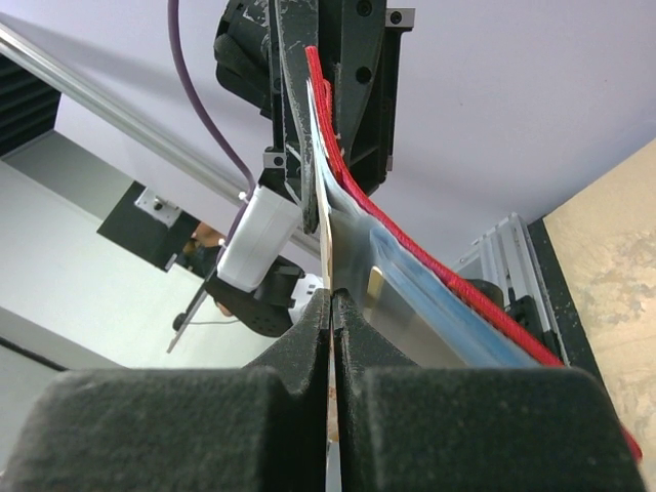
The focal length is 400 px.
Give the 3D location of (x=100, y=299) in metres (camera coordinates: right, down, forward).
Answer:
(-1.550, 0.320, 2.643)

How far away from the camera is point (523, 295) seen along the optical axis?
59.9 centimetres

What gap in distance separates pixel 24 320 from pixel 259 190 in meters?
2.750

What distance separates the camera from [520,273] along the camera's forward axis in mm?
632

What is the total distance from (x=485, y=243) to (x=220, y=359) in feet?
8.227

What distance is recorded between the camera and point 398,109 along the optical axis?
25.10 inches

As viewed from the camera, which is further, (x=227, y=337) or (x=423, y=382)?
(x=227, y=337)

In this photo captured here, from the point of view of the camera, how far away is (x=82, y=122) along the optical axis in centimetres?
95.8

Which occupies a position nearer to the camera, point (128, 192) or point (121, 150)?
point (121, 150)

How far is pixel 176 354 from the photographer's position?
2725 millimetres

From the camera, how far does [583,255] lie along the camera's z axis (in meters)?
0.548

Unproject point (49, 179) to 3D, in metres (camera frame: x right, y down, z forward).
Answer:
(-2.100, -0.527, 2.927)

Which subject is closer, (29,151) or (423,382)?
(423,382)

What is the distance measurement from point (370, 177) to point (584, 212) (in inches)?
19.43

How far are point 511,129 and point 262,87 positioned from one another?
0.462 metres

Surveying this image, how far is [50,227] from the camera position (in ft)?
8.931

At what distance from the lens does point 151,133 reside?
721 mm
